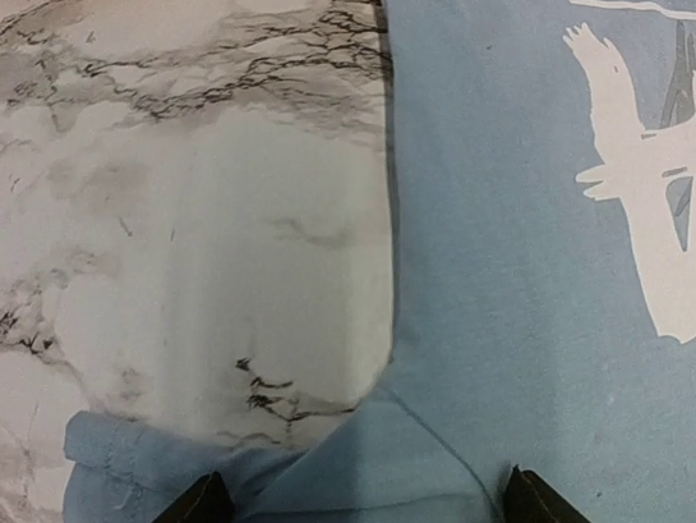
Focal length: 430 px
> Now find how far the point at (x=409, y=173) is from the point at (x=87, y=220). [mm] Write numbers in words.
ninety-nine millimetres
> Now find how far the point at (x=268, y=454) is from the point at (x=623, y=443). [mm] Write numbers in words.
ninety-five millimetres
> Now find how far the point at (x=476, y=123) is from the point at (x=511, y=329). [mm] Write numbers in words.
fifty-nine millimetres
